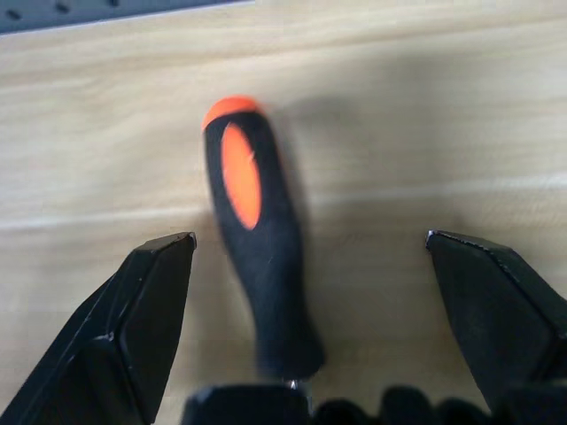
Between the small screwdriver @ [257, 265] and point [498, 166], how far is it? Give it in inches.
approx 3 in
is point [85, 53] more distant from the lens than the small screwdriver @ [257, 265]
Yes
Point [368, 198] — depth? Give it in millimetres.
Point [368, 198] sits about 113 mm away.
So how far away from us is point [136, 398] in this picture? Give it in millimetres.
About 66 mm.
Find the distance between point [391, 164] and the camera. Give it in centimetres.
The depth is 12 cm.
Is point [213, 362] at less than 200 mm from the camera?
Yes
